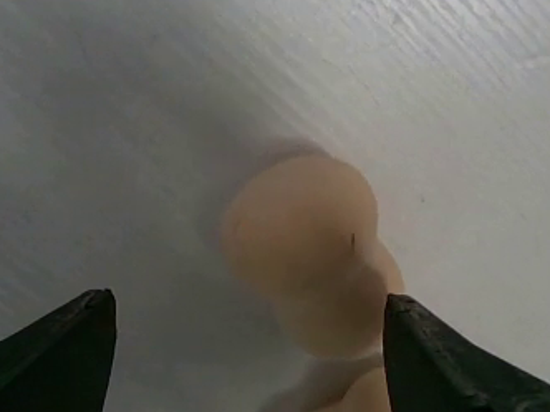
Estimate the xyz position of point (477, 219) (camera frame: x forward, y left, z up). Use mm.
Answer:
(181, -56, -4)

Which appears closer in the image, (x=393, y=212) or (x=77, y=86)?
(x=77, y=86)

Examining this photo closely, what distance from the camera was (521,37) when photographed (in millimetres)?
162

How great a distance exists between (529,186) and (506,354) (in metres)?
0.056

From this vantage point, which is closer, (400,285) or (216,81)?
(216,81)

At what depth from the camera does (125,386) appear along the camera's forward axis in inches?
7.58

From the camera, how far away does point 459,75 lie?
0.165 metres

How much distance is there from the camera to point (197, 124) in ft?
0.537

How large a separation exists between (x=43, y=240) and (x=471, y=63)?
119mm

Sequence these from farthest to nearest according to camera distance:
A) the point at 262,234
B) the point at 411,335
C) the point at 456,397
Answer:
the point at 262,234, the point at 411,335, the point at 456,397

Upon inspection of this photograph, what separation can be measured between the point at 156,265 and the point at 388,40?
0.277 feet

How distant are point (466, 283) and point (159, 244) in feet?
0.290

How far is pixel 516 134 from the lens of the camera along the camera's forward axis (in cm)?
17.2

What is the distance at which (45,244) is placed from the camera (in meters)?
0.173

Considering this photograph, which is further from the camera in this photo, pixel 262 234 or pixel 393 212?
pixel 393 212

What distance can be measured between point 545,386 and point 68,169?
122 mm

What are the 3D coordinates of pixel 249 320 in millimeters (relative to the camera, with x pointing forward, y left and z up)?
(187, 7, -33)

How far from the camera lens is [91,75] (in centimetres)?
15.7

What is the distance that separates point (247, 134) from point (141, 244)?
42mm

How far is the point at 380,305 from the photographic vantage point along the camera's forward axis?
168mm

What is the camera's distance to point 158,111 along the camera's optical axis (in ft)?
0.530

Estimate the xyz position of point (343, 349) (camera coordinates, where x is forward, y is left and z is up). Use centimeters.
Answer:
(17.1, -1.8, -3.8)

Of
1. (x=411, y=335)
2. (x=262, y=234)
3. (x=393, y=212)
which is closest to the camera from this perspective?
(x=411, y=335)
